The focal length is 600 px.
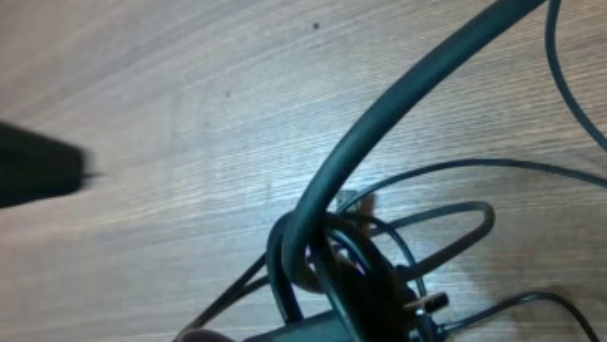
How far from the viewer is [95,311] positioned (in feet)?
1.671

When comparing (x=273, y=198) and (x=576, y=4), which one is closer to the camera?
(x=576, y=4)

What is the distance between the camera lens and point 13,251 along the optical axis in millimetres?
613

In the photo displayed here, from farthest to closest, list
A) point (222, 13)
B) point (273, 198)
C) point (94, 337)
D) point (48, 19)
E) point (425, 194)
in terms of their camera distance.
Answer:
point (48, 19), point (94, 337), point (222, 13), point (273, 198), point (425, 194)

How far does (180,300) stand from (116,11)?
28.2cm

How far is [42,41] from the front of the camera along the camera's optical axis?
2.150 feet

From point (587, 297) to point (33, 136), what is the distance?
0.756ft

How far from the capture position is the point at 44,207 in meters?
0.591

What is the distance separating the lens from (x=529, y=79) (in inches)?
11.65

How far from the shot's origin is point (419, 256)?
32.1cm

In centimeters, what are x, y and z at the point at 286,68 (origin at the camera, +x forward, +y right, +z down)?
(41.6, -1.0, -7.1)

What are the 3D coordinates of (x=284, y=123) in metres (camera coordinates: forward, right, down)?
(0.408, -0.011, -0.032)

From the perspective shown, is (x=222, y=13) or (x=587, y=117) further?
(x=222, y=13)

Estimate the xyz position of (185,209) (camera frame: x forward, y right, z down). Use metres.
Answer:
(0.460, -0.084, 0.028)

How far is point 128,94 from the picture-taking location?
0.536m

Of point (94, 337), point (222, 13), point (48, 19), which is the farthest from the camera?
point (48, 19)

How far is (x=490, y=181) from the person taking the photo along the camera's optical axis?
0.301 metres

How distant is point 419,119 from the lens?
336mm

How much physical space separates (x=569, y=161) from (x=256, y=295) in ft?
0.713

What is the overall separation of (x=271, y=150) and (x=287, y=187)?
0.103 ft

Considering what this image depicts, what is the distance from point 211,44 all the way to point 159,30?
0.071 meters

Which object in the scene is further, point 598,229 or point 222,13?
point 222,13

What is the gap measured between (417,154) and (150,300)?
0.803ft
